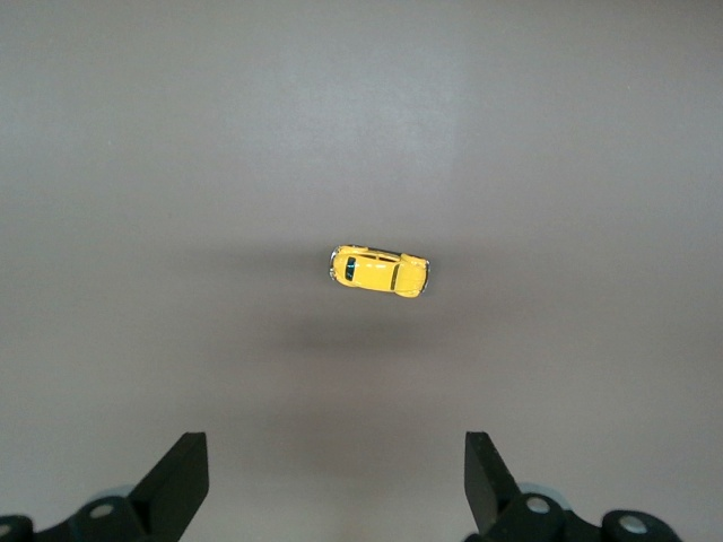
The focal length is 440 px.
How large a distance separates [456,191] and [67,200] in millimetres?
441

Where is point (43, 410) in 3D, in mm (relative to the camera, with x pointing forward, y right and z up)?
(551, -409, -171)

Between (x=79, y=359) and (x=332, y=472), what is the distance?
0.348 m

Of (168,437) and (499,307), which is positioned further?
(168,437)

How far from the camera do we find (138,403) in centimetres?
54.9

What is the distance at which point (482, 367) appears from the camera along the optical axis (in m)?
0.539

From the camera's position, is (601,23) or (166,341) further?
(166,341)

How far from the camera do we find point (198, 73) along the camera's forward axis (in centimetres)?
46.2

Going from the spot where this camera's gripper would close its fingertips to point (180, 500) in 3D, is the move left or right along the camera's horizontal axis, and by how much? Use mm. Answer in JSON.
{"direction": "left", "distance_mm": 45}

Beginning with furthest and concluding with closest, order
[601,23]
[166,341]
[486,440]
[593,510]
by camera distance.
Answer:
[593,510], [166,341], [601,23], [486,440]

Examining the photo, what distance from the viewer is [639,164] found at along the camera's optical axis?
0.484m

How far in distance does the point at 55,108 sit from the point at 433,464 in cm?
61.0

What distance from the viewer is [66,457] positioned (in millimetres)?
567

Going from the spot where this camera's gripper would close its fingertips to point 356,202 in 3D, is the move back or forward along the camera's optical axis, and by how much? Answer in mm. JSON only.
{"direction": "forward", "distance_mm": 332}

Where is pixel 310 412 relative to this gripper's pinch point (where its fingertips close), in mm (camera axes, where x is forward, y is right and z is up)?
(388, -59, -111)

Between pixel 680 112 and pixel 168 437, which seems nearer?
pixel 680 112

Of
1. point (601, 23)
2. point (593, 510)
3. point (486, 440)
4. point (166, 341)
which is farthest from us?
point (593, 510)

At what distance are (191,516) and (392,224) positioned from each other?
39.7 centimetres

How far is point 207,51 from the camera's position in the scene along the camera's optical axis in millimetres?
457

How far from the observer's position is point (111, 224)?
0.499 metres

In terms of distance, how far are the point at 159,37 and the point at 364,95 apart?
0.221m

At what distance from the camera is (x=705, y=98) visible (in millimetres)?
468

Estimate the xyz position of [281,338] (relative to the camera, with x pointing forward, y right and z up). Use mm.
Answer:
(532, -101, -76)

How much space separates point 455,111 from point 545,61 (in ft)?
0.345

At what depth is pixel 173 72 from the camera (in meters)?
0.461

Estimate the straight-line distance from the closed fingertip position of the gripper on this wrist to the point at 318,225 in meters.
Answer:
0.361

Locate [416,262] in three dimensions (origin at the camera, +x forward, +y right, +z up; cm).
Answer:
(49.4, 5.8, 1.5)
